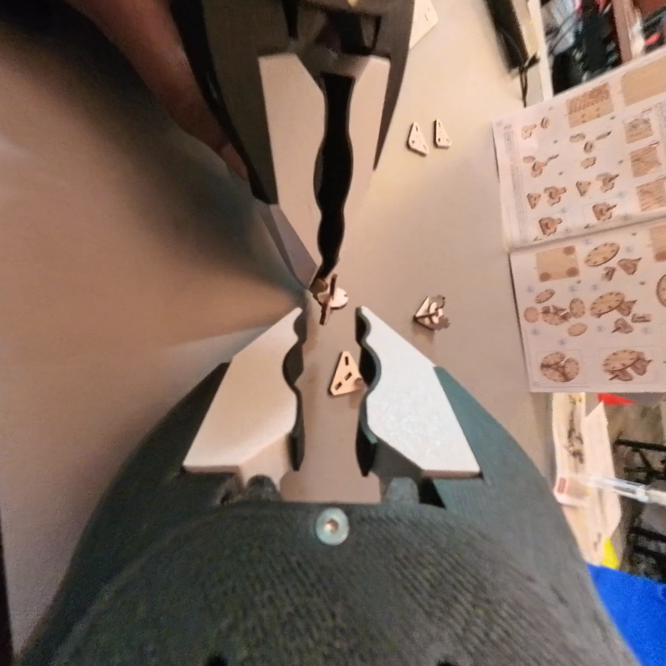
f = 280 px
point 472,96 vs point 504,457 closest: point 504,457
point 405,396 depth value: 8.2cm
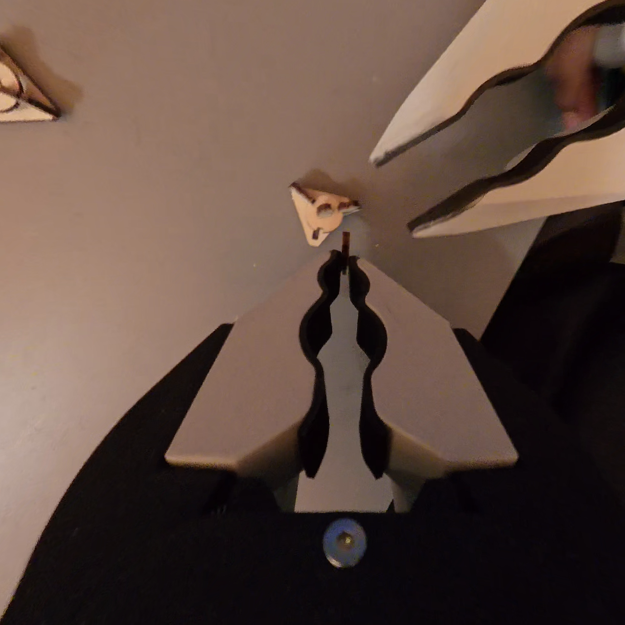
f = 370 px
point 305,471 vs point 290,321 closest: point 290,321
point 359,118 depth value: 17.4cm
